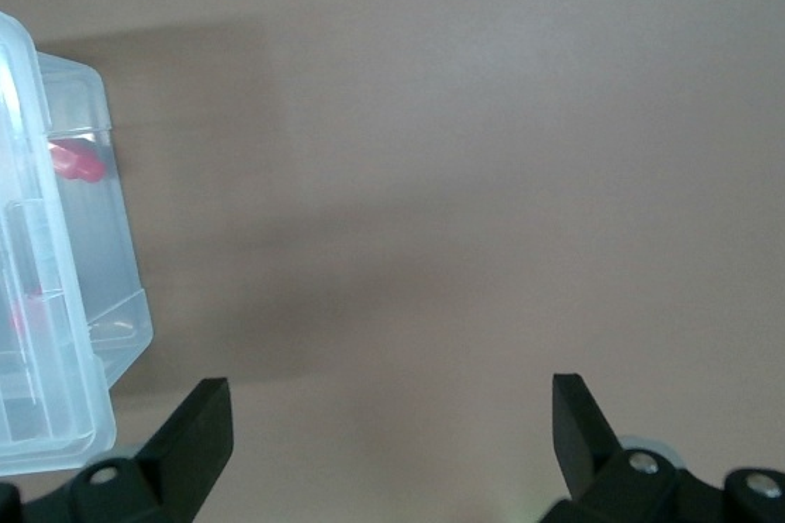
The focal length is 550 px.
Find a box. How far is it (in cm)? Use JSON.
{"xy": [64, 326], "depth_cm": 47.3}
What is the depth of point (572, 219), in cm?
62.3
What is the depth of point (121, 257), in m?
0.62
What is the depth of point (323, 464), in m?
0.67
